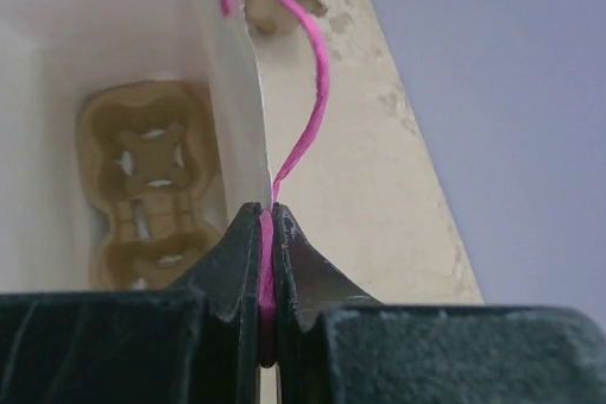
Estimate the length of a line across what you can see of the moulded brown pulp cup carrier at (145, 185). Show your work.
Physical size ≈ 9.6 cm
Edge pixels: (86, 191), (213, 179)
Size in the image = √((213 − 86)² + (191 − 179)²) = 128 px
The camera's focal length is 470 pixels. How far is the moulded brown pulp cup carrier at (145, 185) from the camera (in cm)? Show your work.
Depth = focal length × physical size ÷ size in the image = 470 × 9.6 ÷ 128 = 35.2 cm
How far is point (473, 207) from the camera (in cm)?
60.7
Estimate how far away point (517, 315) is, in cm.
3.3
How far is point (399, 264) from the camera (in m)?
0.558
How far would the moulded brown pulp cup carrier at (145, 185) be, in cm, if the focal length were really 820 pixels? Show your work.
Depth = focal length × physical size ÷ size in the image = 820 × 9.6 ÷ 128 = 61.5 cm
